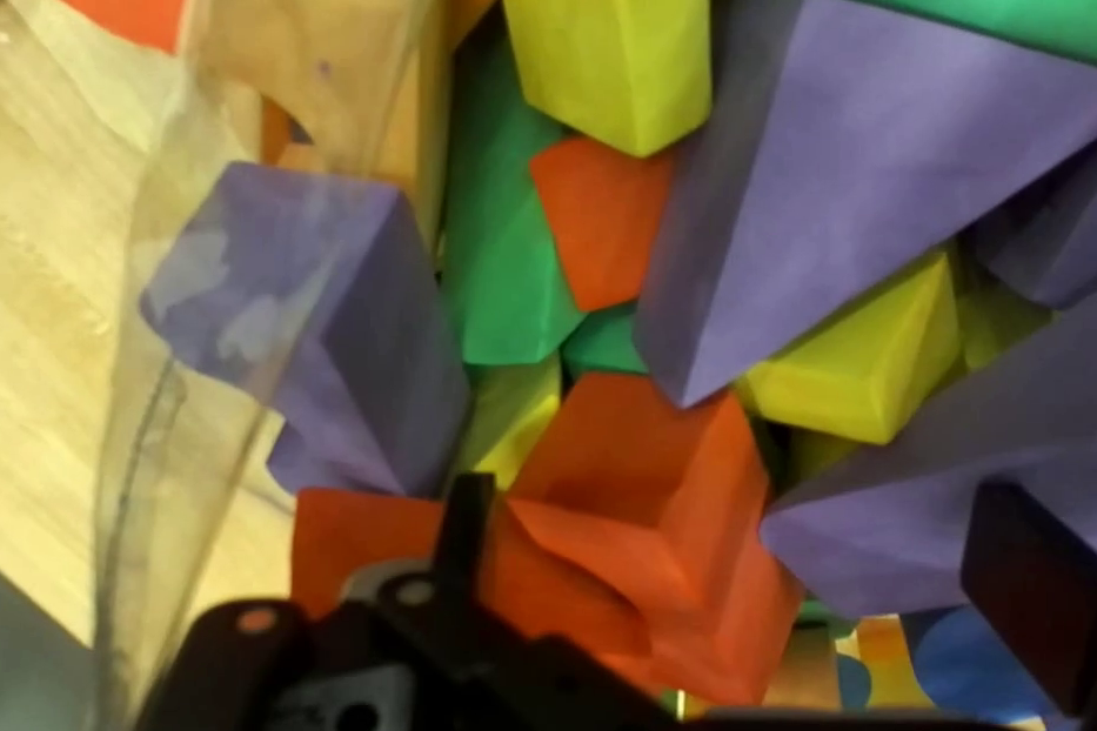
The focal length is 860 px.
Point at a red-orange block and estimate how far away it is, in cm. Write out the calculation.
Pixel: (603, 188)
Edges: (552, 235), (666, 197)
Apparent size = √((666 − 552)² + (235 − 197)²) = 120 px
Physical size ≈ 2.4 cm
Distance from the camera = focal length × physical size ÷ apparent size = 860 × 2.4 ÷ 120 = 17.2 cm
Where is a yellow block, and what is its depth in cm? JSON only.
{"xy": [608, 45], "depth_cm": 14.6}
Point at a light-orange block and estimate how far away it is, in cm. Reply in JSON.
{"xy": [640, 488], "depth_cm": 15.9}
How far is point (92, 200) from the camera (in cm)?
26.9
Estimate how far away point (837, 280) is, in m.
0.16
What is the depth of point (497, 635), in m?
0.10
